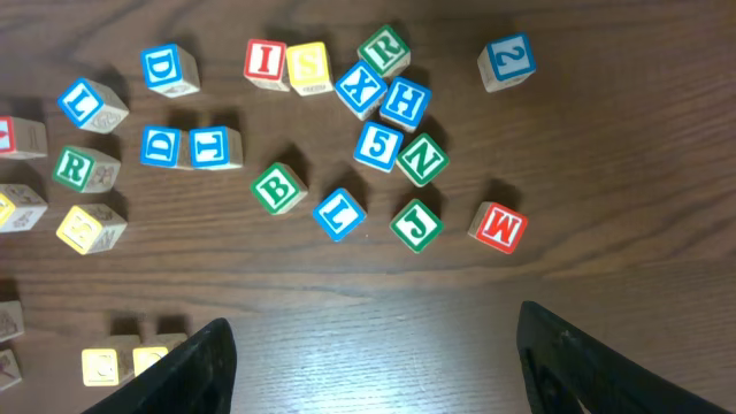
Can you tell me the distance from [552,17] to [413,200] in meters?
0.19

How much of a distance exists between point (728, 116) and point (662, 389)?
1.148ft

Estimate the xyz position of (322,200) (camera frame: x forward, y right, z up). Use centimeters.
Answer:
(31.6, -3.5, 0.4)

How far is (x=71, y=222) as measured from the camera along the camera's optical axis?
0.30 m

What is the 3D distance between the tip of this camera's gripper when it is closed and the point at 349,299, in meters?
0.23

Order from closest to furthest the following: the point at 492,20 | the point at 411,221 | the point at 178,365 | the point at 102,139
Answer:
the point at 178,365, the point at 411,221, the point at 492,20, the point at 102,139

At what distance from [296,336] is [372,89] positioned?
0.702ft

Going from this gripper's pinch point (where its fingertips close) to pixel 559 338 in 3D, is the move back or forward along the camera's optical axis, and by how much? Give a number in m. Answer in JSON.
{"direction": "back", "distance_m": 0.021}

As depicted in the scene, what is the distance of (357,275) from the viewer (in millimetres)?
315

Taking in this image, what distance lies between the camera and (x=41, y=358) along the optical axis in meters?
0.34

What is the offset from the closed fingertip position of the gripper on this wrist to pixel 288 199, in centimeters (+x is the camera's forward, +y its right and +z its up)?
(19.2, -5.8, 3.9)

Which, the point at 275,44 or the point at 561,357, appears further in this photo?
the point at 275,44

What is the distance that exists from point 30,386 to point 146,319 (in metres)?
0.13

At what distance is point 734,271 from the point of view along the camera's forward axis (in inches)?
11.54

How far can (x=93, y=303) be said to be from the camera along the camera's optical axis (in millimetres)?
333

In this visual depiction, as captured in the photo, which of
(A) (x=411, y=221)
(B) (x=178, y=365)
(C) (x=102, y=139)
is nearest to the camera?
(B) (x=178, y=365)

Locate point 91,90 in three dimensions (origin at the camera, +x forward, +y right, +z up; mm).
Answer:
(296, -219, 92)

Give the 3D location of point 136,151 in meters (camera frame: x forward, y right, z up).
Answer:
(0.326, -0.201, 0.047)

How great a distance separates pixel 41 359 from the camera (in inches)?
13.30

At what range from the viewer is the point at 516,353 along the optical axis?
12.10 inches

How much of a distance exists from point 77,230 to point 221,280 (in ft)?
0.39

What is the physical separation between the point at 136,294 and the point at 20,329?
113 mm

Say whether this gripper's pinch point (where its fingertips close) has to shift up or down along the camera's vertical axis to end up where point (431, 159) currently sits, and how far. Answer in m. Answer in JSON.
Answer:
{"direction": "up", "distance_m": 0.069}

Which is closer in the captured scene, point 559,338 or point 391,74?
point 559,338

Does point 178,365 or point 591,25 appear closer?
point 178,365

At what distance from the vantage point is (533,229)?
0.997 feet

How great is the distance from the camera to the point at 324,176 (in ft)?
1.03
